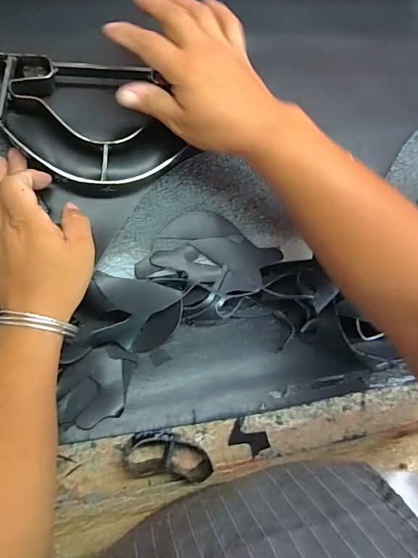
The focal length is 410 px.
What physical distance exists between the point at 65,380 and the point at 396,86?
1.530 feet

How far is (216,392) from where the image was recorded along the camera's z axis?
0.42 metres

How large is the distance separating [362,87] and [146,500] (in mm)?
474

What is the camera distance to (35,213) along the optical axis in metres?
0.30

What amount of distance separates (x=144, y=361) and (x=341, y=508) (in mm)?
222

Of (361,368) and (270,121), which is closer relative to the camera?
(270,121)

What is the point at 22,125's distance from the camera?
0.35 metres

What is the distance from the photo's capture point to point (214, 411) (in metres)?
0.41

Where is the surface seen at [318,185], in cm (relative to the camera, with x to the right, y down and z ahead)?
(8.2, -7.2, 32.1)

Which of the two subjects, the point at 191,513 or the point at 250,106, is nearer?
the point at 191,513

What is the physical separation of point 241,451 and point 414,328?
0.661ft

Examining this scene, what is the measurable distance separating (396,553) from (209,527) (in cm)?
9.3

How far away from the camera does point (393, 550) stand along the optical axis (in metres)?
0.22

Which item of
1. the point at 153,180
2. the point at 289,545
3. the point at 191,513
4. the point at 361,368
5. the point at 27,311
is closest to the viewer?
the point at 289,545

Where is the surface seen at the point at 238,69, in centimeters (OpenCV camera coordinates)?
(2.2, -16.6, 32.0)

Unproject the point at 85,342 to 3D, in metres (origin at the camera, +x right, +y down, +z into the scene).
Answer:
(-0.120, 0.060, 0.387)

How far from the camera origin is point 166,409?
1.319 feet

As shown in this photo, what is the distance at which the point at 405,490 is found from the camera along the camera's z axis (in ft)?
0.86

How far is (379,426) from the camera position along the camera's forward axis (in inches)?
18.38

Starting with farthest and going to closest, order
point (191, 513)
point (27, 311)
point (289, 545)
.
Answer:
1. point (27, 311)
2. point (191, 513)
3. point (289, 545)

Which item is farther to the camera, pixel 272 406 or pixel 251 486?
pixel 272 406

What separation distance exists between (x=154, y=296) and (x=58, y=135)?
17.5 centimetres

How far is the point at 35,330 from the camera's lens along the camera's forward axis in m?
0.30
